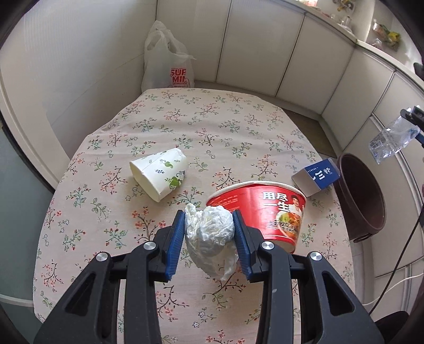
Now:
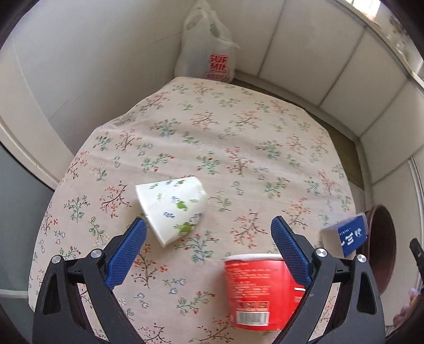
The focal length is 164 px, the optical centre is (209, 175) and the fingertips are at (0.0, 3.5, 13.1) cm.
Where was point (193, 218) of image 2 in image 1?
[179, 174]
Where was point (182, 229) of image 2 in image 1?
[171, 182]
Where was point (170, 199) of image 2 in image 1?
[159, 161]
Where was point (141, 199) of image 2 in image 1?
[137, 166]
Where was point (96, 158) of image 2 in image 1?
[92, 155]
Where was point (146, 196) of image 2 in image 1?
[140, 163]
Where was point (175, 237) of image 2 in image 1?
[167, 190]
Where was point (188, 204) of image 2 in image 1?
[173, 163]
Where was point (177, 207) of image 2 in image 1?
[165, 166]
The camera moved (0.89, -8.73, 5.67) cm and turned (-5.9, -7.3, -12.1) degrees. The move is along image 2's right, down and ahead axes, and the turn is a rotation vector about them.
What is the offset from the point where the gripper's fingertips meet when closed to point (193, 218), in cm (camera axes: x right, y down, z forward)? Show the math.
Match in image 1: (179, 174)
Lens distortion: small
Without the rotation = (179, 174) rotated by (5.9, 7.3, 12.1) degrees = (203, 153)
Disparity in y = 153 − 218 = -65 px
Pixels from centre = 153 − 175 = -22 px
Depth = (focal length × move down − pixels from centre × move ahead) ÷ disparity = (164 × (-8.73) − (-22) × 5.67) ÷ (-65) = (-1431.72 − (-124.74)) ÷ (-65) = -1306.98 ÷ (-65) = 20.1 cm
Right of the camera ≈ -1.9 cm
Down from the camera ≈ 5.4 cm
Offset = (right, down, depth) − fingertips = (-1.9, 5.4, 20.1) − (0.0, 3.5, 13.1) = (-1.9, 1.9, 7.0) cm
Between the fingers? no
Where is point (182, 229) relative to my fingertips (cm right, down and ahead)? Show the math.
Match in image 1: (171, 182)
Lens distortion: small
Without the rotation = (171, 182) rotated by (5.9, 7.3, 12.1) degrees = (193, 159)
Disparity in y = 159 − 229 = -70 px
Pixels from centre = 159 − 175 = -16 px
Depth = (focal length × move down − pixels from centre × move ahead) ÷ disparity = (164 × (-8.73) − (-16) × 5.67) ÷ (-70) = (-1431.72 − (-90.72)) ÷ (-70) = -1341 ÷ (-70) = 19.2 cm
Right of the camera ≈ -3.2 cm
Down from the camera ≈ 6.6 cm
Offset = (right, down, depth) − fingertips = (-3.2, 6.6, 19.2) − (0.0, 3.5, 13.1) = (-3.2, 3.1, 6.1) cm
Between the fingers? no
